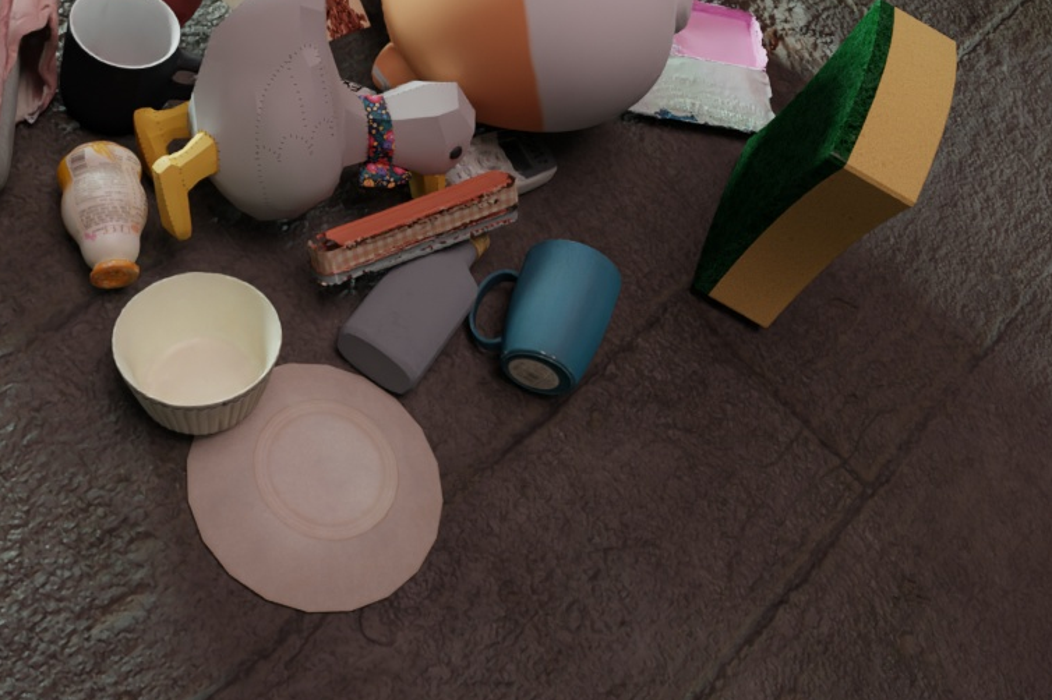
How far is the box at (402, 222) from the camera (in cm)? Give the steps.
Endpoints: (311, 266), (518, 191)
Real size ≈ 17.3 cm
Apparent size = √((518 - 311)² + (266 - 191)²) = 220 px
Focal length ≈ 1280 px
Depth = focal length × real size / apparent size = 1280 × 17.3 / 220 = 100.7 cm
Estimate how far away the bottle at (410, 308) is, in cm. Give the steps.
Endpoints: (472, 241), (370, 380)
Real size ≈ 13.7 cm
Apparent size = √((472 - 370)² + (380 - 241)²) = 172 px
Depth = focal length × real size / apparent size = 1280 × 13.7 / 172 = 102.0 cm
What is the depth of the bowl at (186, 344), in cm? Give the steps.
Endpoints: (111, 351), (280, 351)
Real size ≈ 11.9 cm
Apparent size = 280 - 111 = 169 px
Depth = focal length × real size / apparent size = 1280 × 11.9 / 169 = 90.1 cm
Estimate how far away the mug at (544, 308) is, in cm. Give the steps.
Endpoints: (584, 244), (514, 384)
Real size ≈ 12.6 cm
Apparent size = √((584 - 514)² + (384 - 244)²) = 157 px
Depth = focal length × real size / apparent size = 1280 × 12.6 / 157 = 102.7 cm
